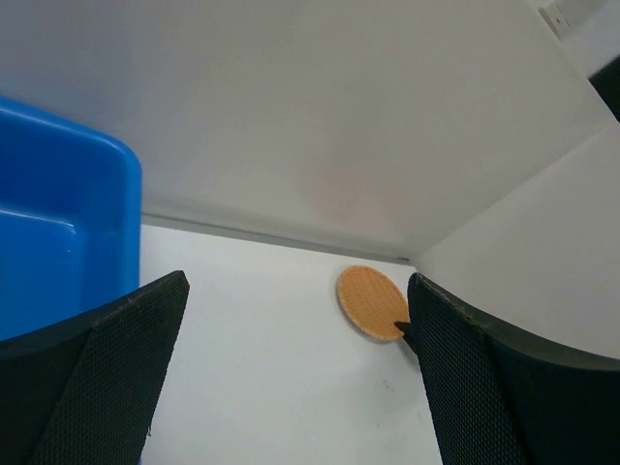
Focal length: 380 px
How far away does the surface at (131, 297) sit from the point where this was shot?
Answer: approx. 0.112 meters
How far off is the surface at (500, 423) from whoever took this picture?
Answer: approx. 0.074 meters
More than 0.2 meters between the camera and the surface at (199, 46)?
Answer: yes
